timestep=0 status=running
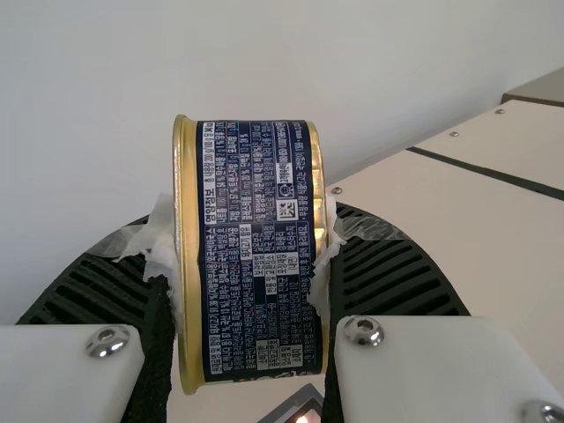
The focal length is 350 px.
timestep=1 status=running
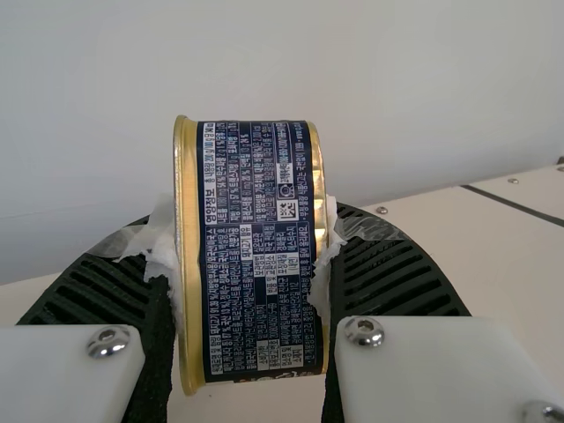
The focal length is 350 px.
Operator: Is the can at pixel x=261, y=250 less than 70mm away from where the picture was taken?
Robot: nope
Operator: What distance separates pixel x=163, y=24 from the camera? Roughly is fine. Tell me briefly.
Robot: I'd estimate 281mm.
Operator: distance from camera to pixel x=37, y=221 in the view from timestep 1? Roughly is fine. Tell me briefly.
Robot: 294mm or so.
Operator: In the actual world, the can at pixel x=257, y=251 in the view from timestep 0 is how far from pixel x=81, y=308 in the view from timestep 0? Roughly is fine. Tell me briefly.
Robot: Close to 46mm.
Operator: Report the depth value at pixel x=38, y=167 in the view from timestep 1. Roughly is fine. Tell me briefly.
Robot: About 279mm from the camera.
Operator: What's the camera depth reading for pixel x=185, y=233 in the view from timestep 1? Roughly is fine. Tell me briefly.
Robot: Somewhere near 97mm.
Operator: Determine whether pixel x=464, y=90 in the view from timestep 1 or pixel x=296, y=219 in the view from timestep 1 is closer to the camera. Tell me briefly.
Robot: Going with pixel x=296, y=219 in the view from timestep 1.
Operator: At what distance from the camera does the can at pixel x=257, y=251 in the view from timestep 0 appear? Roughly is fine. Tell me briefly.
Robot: Around 100mm.
